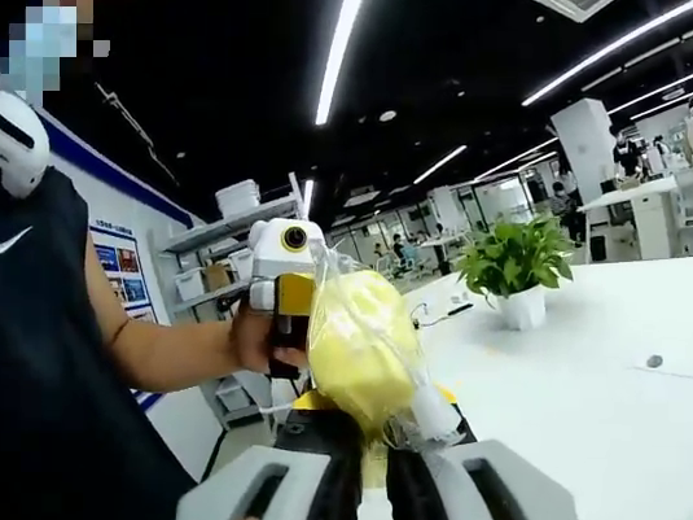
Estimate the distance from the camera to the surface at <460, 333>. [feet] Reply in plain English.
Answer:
2.8 ft or so.
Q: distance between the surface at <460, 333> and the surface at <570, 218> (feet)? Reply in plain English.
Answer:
Just about 12.5 ft.
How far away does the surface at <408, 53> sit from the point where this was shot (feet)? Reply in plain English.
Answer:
Somewhere near 6.8 ft.
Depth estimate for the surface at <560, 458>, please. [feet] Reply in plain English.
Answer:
It's 0.7 ft away.
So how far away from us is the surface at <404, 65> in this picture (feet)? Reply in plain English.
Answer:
It's about 7.4 ft away.
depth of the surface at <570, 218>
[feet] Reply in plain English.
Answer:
Around 10.1 ft.
